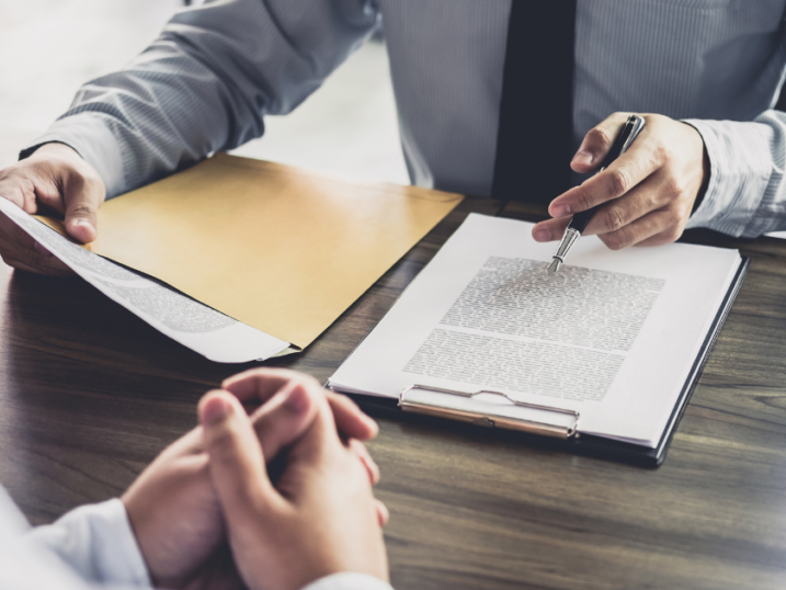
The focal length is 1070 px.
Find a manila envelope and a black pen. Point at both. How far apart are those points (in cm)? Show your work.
Manila envelope: pixel (266, 238), depth ≈ 80.9 cm
Black pen: pixel (589, 213), depth ≈ 75.0 cm
Difference in the image plane ≈ 23.7 cm
Depth difference = 80.9 - 75.0 = 5.9 cm
Total distance = √(difference in the image plane² + depth difference²) = √(23.7² + 5.9²) = 24.4 cm
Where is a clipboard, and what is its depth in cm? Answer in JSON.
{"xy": [547, 432], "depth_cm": 59.8}
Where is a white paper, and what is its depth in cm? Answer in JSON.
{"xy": [548, 328], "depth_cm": 68.2}
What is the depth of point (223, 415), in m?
0.49
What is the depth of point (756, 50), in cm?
97.8
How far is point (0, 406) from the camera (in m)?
0.64
